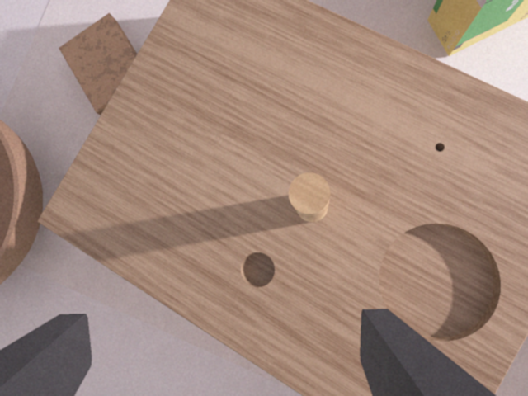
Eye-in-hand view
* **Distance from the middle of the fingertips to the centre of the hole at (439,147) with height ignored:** 10 cm
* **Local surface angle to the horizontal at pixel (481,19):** 90 degrees
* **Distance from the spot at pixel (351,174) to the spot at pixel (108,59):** 17 cm
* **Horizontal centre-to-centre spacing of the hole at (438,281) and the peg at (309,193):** 6 cm
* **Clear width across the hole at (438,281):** 5 cm
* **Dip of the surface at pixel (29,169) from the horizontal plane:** 82 degrees
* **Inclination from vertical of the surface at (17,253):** 9 degrees
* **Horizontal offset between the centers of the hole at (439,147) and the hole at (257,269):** 10 cm
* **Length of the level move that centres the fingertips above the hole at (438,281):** 8 cm
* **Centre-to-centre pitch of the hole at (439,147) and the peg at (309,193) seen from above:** 6 cm
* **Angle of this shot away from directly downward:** 10 degrees
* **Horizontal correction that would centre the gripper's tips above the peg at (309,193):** 5 cm
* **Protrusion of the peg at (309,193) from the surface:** 5 cm
